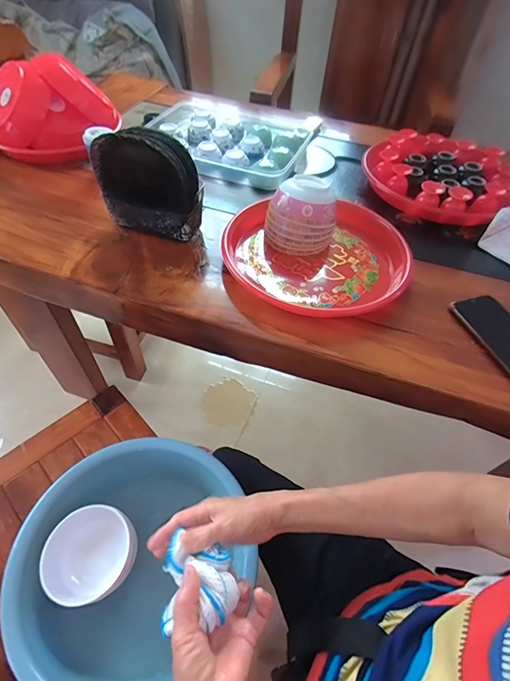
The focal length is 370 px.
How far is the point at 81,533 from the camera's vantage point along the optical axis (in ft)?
1.737

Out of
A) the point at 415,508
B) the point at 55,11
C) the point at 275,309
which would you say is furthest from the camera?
the point at 55,11

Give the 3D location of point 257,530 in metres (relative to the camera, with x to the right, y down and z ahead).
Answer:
(0.002, 0.212, 0.412)

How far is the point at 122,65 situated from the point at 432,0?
4.437ft

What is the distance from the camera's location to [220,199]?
0.825m

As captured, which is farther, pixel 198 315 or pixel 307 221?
pixel 307 221

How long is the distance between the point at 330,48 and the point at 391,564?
6.935 feet

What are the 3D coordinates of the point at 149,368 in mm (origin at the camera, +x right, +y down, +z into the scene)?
(-383, 102, 1344)

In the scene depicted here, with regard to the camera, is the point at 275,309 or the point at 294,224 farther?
the point at 294,224

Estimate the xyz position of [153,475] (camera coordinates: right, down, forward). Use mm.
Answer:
(-162, 216, 591)

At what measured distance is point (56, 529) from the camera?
0.516 meters

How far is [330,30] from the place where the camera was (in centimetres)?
168.2

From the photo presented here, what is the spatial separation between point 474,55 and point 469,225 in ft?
5.375

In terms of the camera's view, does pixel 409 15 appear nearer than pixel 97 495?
No

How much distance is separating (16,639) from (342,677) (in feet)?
1.227

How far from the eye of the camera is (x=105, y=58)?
66.03 inches

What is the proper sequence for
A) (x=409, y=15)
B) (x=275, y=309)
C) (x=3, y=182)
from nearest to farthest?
(x=275, y=309) < (x=3, y=182) < (x=409, y=15)

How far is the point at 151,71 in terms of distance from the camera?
175.9cm

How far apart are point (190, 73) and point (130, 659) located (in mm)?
2486

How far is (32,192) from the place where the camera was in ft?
2.285

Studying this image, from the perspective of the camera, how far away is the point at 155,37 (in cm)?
171.8

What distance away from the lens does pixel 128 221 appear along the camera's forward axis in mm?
618

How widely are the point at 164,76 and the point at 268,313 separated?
1835 mm
